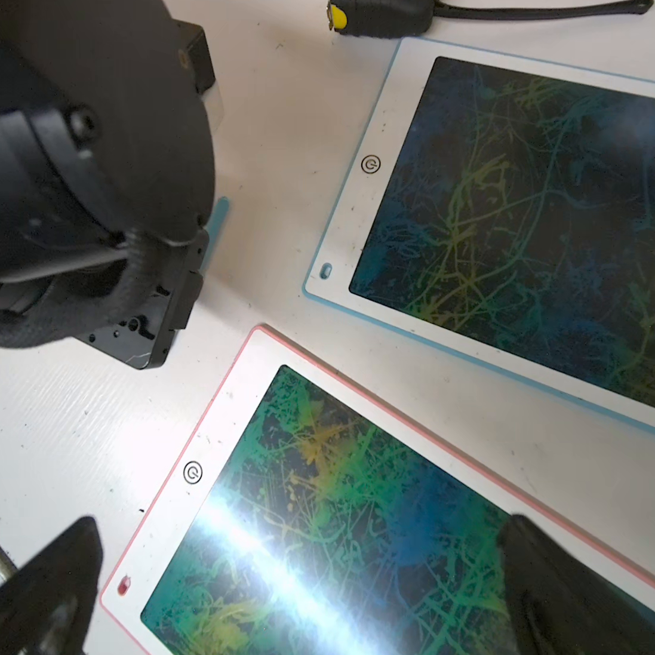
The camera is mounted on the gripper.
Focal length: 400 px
### How would you describe where the power symbol at (369, 165) is, relative to the fingers, on all three gripper axes (millimetres)? Count right and down and forward as positive.
[51, -53, 220]

### In the direction the gripper is pointing, how far off is the blue-framed tablet at (581, 261) (millimetres)?
157

### Along the tool's pointing axis, how far past the tip is the pink-framed tablet at (332, 520) (millimetres)?
93

### Robot self-check: advance 200 millimetres in gripper direction; still short of the like power sign at (193, 474)? Answer yes or no.
No

### Before approaching the blue-framed tablet at (581, 261), how far must I move horizontally and vertically to be lined up (millimetres)? Count right and down as positive.
[165, -12]

